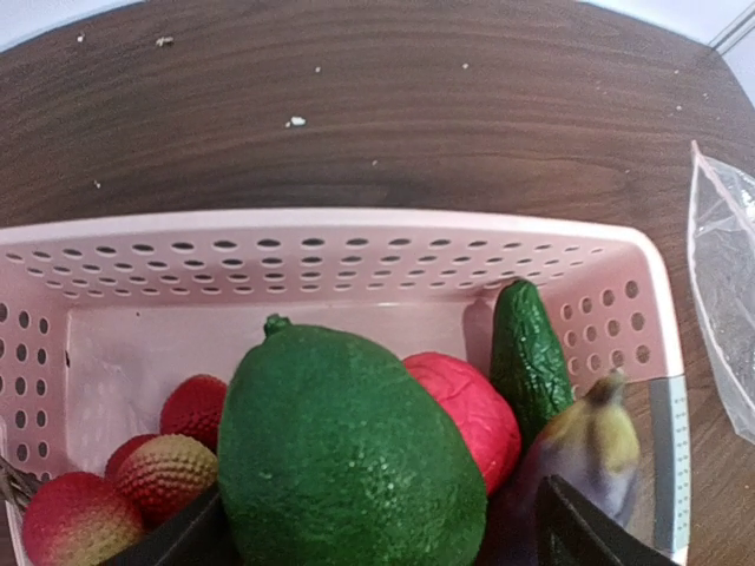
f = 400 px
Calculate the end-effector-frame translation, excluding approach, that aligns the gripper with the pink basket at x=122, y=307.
Left 13.6 centimetres, up 1.1 centimetres
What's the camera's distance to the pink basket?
About 17.0 centimetres
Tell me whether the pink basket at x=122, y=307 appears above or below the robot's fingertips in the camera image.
Above
